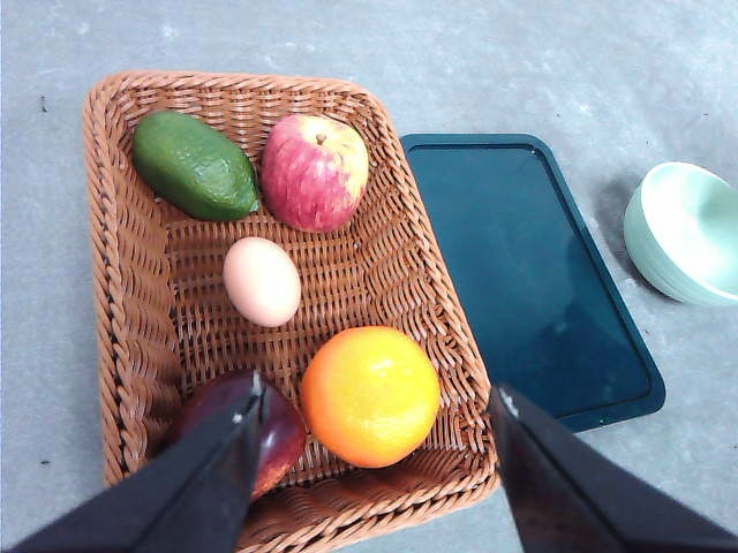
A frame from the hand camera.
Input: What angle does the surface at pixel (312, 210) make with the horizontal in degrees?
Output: 81
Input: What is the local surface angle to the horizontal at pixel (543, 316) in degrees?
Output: 1
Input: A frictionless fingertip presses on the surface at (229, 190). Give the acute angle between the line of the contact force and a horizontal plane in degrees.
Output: 45
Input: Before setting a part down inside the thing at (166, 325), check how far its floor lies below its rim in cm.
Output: 5.7
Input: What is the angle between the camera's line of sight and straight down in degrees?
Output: 33
